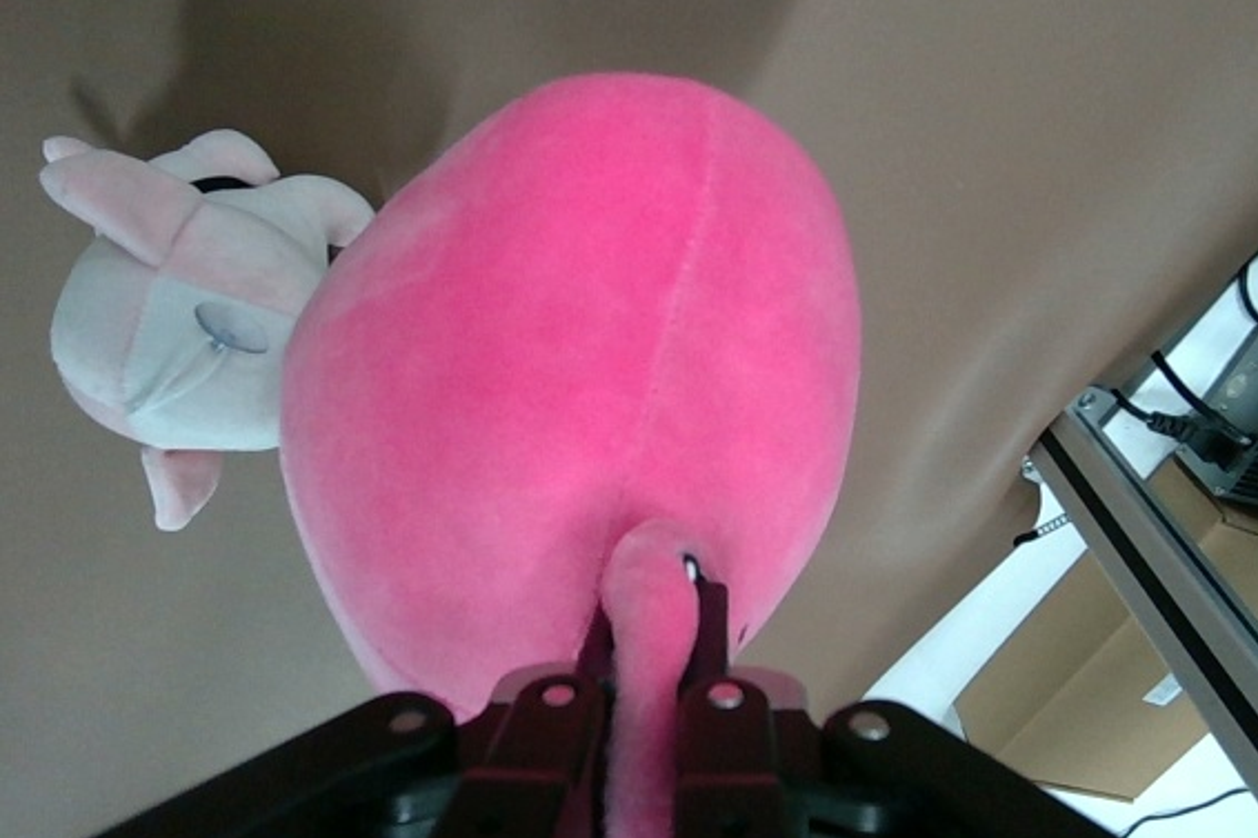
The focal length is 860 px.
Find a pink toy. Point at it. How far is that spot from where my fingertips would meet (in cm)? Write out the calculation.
Where the fingertips would meet: pixel (663, 671), depth ≈ 16.4 cm
Pink toy: pixel (574, 367), depth ≈ 16.2 cm
Ahead = object depth − fingertip depth = 16.2 − 16.4 = -0.2 cm
Right of the fingertips ≈ -1.7 cm
Down from the fingertips ≈ -5.8 cm
Straight-line distance = √(ahead² + right² + down²) = √((-0.2)² + (-1.7)² + (-5.8)²) = 6.0 cm
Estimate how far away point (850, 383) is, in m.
0.201
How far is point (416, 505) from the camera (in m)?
0.159
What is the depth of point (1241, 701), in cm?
38.1
